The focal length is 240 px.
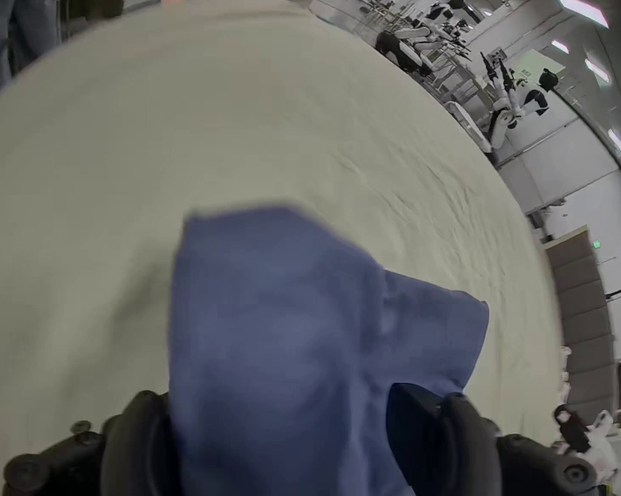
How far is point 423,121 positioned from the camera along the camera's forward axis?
0.464 m

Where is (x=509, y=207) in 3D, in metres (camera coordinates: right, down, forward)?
(0.739, -0.174, 0.708)

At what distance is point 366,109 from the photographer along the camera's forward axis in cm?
33.3

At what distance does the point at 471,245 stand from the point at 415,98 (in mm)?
455

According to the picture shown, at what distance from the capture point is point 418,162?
337 mm

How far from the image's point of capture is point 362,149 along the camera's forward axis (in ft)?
0.927

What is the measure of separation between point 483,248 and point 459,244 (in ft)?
0.316

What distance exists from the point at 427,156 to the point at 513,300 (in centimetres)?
32.1

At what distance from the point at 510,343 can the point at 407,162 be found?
1.131 feet

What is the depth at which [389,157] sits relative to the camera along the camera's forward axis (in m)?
0.302

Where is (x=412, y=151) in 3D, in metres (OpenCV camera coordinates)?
(0.157, -0.154, 0.343)

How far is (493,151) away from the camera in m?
2.083

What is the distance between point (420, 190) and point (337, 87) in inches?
7.76

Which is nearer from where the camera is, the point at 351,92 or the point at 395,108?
the point at 351,92

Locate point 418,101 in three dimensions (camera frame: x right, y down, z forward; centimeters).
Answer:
(29.6, -41.1, 55.5)

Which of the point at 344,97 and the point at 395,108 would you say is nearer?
the point at 344,97

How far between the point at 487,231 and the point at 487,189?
254 millimetres

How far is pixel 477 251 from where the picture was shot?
342mm

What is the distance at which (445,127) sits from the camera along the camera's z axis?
0.580m

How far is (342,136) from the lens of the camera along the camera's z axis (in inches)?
10.91
